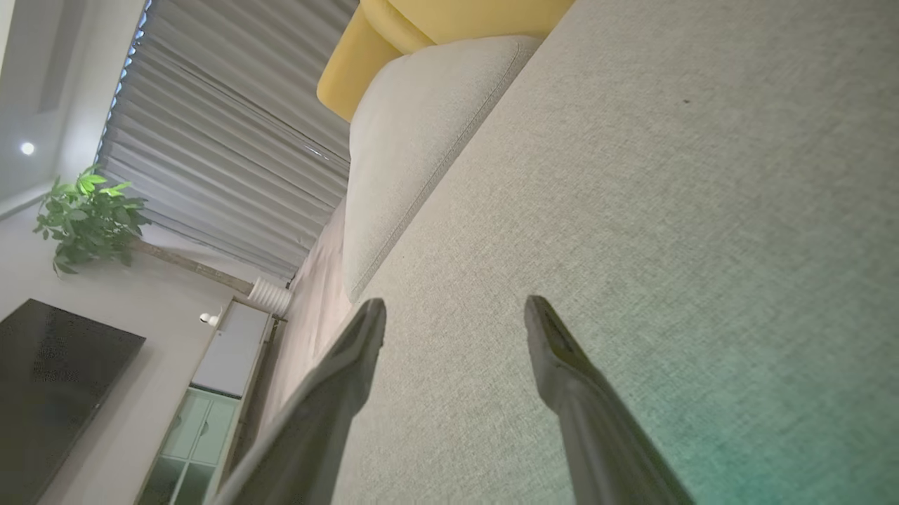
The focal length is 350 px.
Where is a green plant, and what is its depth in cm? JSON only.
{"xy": [88, 213], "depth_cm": 244.1}
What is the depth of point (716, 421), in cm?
10.1
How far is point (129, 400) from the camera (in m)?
2.109
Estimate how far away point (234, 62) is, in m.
2.857
